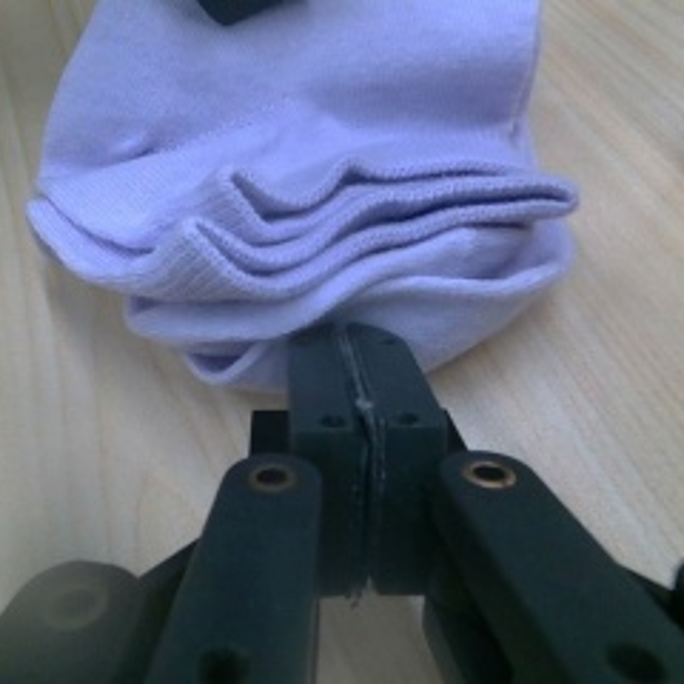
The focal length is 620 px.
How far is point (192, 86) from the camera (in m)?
0.12
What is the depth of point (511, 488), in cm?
6.4
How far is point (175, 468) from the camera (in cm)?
11.2
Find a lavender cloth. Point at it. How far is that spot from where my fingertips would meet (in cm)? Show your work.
Where the fingertips would meet: at (335, 377), depth ≈ 11.2 cm
Lavender cloth: at (289, 183), depth ≈ 9.1 cm
Ahead = object depth − fingertip depth = 9.1 − 11.2 = -2.1 cm
Right of the fingertips ≈ -0.8 cm
Down from the fingertips ≈ -3.0 cm
Straight-line distance = √(ahead² + right² + down²) = √((-2.1)² + (-0.8)² + (-3.0)²) = 3.7 cm
